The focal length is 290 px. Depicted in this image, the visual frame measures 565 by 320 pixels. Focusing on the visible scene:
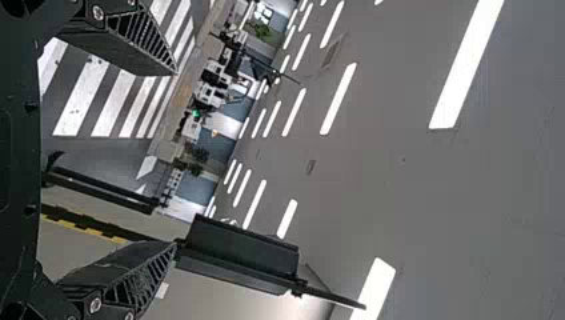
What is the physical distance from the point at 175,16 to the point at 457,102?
358.6 centimetres

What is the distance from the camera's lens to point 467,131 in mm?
2104

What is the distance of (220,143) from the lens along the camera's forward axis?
41.257ft

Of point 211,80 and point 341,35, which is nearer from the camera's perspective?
point 341,35

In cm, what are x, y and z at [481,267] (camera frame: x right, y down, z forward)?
(112.8, 62.0, 162.4)

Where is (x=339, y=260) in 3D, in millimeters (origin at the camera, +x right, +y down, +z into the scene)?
(563, 1031, 2901)

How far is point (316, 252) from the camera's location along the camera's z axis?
3.37 metres

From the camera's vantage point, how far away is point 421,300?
1880 mm

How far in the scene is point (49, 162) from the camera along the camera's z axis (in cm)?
224.3

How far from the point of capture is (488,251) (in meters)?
1.63

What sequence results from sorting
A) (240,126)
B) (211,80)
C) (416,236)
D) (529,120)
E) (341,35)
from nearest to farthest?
(529,120) < (416,236) < (341,35) < (211,80) < (240,126)

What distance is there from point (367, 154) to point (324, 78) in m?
3.01

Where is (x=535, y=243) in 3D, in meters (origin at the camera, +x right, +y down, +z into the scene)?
(1.269, 0.428, 1.440)

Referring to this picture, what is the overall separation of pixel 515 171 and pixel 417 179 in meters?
0.75

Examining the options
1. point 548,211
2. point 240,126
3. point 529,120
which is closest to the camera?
point 548,211

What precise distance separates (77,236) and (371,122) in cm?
303.6

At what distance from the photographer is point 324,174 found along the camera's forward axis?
4.02 meters

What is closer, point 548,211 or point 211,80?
point 548,211

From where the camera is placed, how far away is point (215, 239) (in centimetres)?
170.4

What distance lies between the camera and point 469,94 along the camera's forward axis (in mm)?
2216

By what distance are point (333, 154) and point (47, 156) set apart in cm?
309.9

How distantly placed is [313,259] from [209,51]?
536.2 cm

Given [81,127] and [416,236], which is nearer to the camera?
[416,236]
